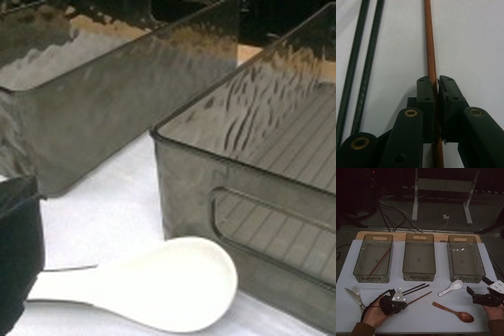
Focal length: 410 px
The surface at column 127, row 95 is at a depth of 11.6 inches.
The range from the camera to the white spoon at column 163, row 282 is 7.6 inches.
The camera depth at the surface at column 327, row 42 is 14.2 inches.
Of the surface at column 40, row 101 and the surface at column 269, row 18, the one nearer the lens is the surface at column 40, row 101.
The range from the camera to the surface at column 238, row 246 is 7.2 inches.
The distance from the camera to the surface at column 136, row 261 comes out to 7.8 inches.
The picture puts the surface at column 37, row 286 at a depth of 7.8 inches.
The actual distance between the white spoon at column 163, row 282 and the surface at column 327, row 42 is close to 11.0 inches.
